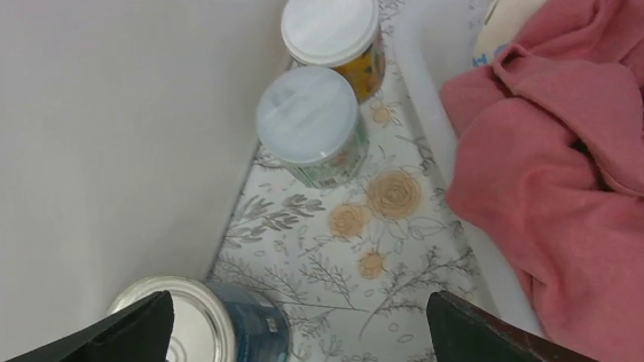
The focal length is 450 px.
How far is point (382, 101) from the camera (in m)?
0.354
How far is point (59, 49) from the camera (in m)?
0.187
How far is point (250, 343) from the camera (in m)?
0.259
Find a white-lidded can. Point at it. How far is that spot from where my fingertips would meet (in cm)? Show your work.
Where the fingertips would meet: at (301, 301), depth ≈ 14.9 cm
White-lidded can: at (311, 126), depth ≈ 29.2 cm
Ahead = object depth − fingertip depth = 29.2 − 14.9 = 14.3 cm
Right of the fingertips ≈ 0.6 cm
Down from the fingertips ≈ -9.6 cm
Straight-line distance = √(ahead² + right² + down²) = √(14.3² + 0.6² + (-9.6)²) = 17.2 cm
